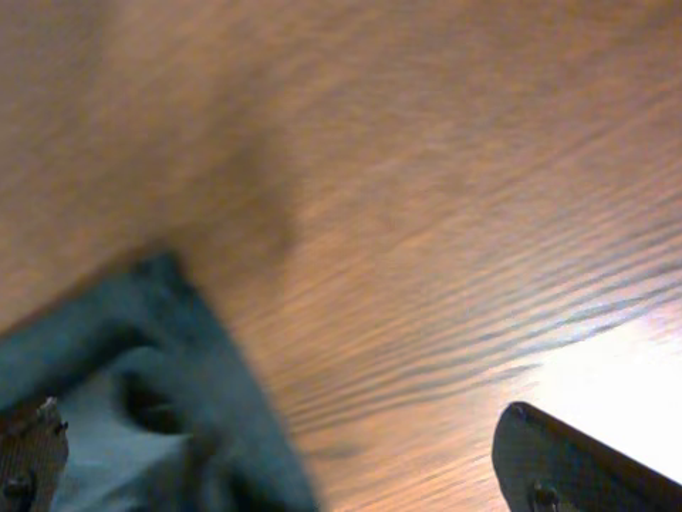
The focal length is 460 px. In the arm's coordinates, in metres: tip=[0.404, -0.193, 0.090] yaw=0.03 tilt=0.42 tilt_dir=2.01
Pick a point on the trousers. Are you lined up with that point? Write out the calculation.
Trousers: at (137, 391)
Going straight down, the gripper lands at: (322, 329)
Gap right in the image ≈ -0.084 m
Gap up in the image ≈ -0.032 m
Image right, in the arm's axes = (cos(yaw), sin(yaw)) = (cos(0.03), sin(0.03)) = (1.000, 0.030)
Image up, in the arm's axes = (-sin(yaw), cos(yaw)) = (-0.030, 1.000)
Move = gap right × image right + gap up × image up = -0.084 × (1.000, 0.030) + (-0.032) × (-0.030, 1.000) = (-0.083, -0.035) m
Target = tip + move = (0.404, -0.193) + (-0.083, -0.035) = (0.321, -0.228) m
Distance to move = √((-0.083)² + (-0.035)²) = 0.090 m
Lined up (within 0.02 m)? 0.090 ≥ 0.02, so no
